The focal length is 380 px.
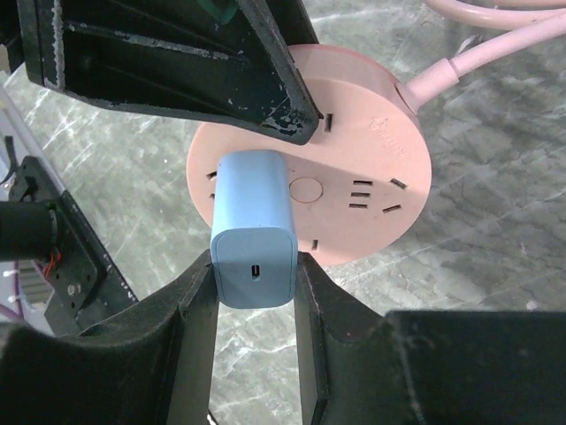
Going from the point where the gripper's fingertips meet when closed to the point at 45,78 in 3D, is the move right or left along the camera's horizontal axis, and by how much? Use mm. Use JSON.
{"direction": "left", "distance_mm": 57}

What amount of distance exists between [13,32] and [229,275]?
0.089 meters

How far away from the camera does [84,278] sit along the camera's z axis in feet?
1.246

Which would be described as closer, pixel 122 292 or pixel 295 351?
pixel 295 351

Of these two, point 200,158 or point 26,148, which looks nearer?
point 200,158

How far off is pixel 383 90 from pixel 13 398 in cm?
12.9

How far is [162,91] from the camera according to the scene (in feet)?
0.393

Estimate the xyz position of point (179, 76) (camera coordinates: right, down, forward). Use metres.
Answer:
(-0.032, -0.042, 0.117)

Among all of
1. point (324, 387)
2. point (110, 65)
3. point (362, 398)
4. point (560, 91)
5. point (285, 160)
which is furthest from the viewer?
point (560, 91)

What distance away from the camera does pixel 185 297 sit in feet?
0.317

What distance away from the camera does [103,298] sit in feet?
1.235

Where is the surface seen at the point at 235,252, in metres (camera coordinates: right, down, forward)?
(-0.015, 0.013, 0.120)

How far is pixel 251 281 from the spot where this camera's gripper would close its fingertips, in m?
0.023

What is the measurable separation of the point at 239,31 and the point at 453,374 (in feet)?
0.332

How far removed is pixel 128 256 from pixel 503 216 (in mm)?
309

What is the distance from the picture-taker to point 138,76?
11.7cm

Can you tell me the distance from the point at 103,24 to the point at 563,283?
0.223 meters

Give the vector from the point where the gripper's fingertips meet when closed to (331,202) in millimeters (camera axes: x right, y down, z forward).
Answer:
(29, -22, 11)

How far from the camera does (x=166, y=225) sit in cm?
33.5

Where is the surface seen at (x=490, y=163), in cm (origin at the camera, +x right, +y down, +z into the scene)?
(11.2, -2.6, 20.8)

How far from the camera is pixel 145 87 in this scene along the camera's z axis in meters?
0.118

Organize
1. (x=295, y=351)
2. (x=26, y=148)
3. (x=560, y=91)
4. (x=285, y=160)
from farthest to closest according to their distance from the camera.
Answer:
(x=26, y=148), (x=295, y=351), (x=560, y=91), (x=285, y=160)

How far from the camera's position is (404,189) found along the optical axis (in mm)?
154

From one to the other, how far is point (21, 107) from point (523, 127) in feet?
1.787

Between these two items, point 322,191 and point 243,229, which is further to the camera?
point 322,191

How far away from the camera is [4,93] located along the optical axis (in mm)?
501

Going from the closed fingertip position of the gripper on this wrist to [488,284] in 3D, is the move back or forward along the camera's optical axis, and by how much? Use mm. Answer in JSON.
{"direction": "forward", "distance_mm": 57}
